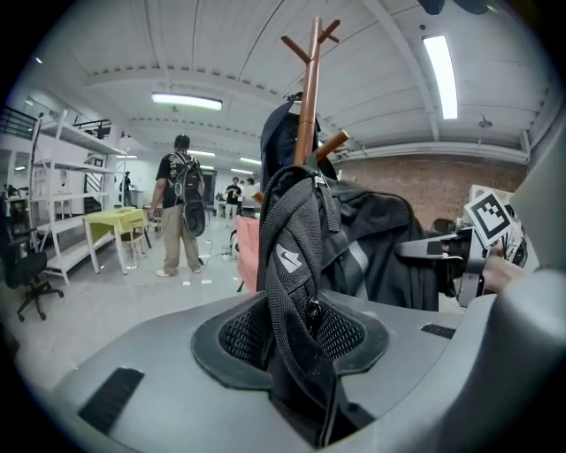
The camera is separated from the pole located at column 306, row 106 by 21 centimeters.
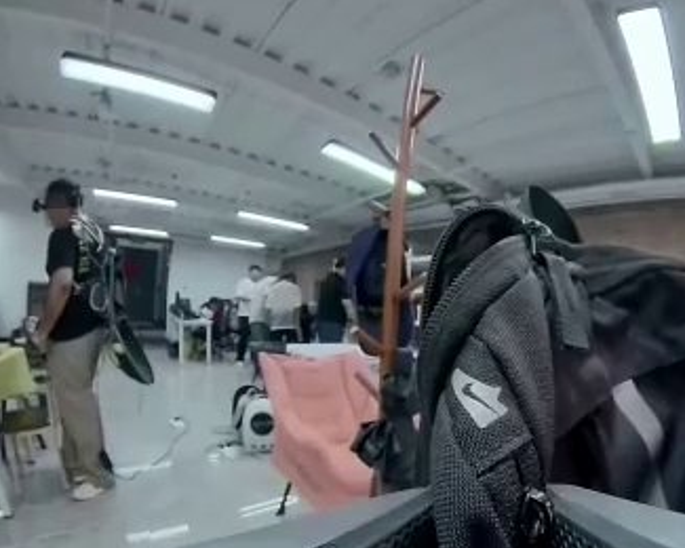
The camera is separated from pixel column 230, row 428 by 294 centimeters.
